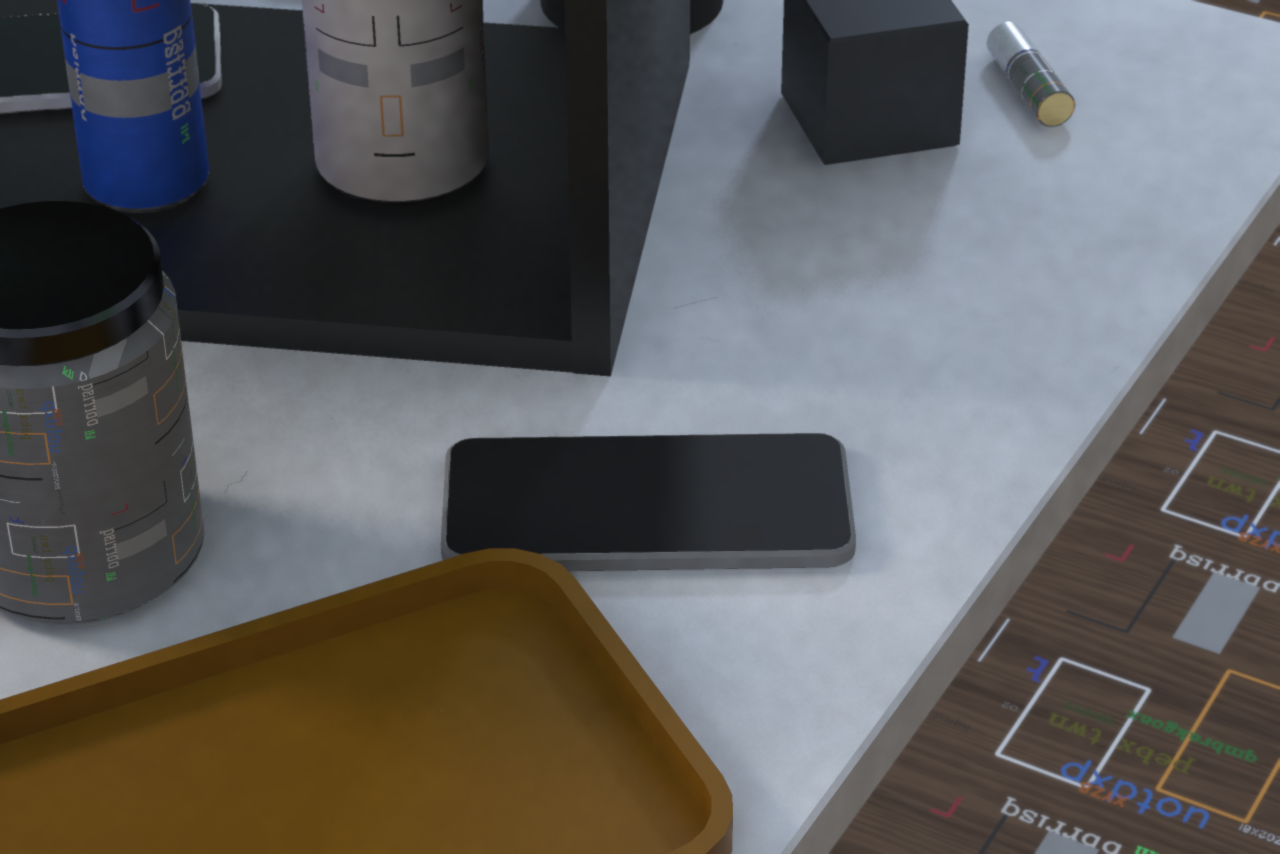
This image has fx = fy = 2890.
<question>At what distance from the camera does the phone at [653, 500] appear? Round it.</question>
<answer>It's roughly 1.1 m from the lens.</answer>
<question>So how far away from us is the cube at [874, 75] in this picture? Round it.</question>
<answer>1.2 m or so.</answer>
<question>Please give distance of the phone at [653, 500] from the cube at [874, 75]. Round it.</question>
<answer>approx 0.3 m</answer>
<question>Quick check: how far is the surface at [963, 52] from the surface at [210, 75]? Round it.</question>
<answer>approx 0.3 m</answer>
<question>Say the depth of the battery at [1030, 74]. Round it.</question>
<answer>Approximately 1.3 m.</answer>
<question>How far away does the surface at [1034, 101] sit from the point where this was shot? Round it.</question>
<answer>That's 1.3 m.</answer>
